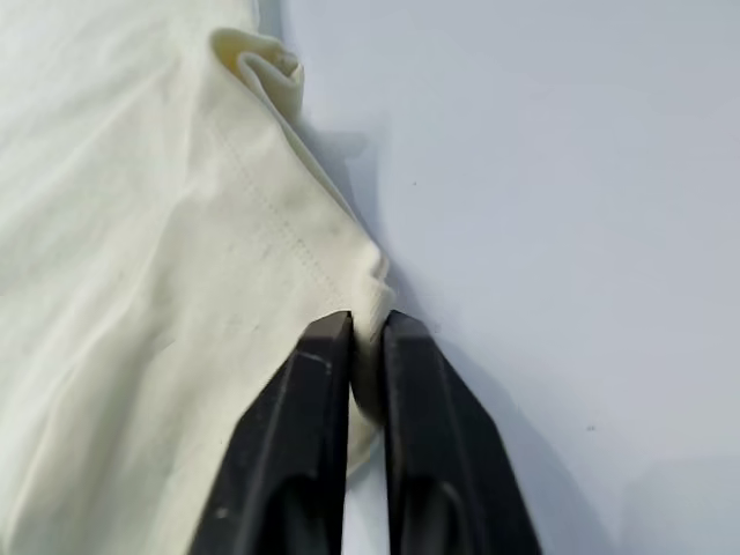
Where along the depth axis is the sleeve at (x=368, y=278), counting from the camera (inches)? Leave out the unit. 3.8
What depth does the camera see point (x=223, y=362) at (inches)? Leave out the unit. 4.2
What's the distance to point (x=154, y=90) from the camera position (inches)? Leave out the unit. 6.1
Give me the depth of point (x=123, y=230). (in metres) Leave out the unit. 0.133
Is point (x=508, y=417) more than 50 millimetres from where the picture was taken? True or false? True.
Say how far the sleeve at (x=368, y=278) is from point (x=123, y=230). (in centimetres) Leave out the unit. 10.1
